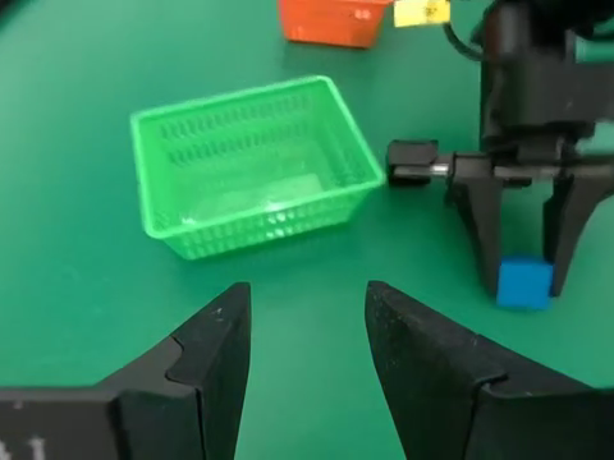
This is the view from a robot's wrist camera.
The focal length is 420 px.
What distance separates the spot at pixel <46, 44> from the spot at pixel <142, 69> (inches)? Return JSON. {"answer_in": 4.8}
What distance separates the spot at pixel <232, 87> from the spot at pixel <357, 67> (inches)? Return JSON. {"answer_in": 4.9}
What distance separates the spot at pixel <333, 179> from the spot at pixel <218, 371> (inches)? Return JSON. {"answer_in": 10.8}
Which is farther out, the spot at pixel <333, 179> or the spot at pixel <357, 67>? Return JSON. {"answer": "spot at pixel <357, 67>"}
